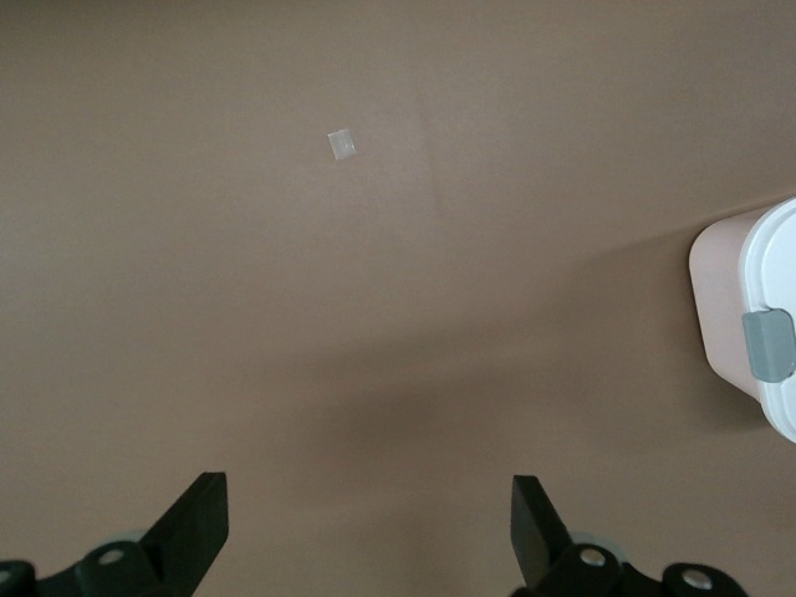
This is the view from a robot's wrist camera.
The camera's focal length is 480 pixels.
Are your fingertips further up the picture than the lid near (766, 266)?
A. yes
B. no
B.
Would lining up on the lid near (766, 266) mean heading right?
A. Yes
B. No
A.
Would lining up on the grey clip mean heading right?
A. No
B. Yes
B.
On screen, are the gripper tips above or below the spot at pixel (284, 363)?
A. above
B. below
B.
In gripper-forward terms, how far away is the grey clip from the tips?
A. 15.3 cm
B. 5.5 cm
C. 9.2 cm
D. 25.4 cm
D.
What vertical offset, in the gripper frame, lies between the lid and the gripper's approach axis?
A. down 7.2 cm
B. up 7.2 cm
B.
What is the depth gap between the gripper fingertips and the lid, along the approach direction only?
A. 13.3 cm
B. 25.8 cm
B.
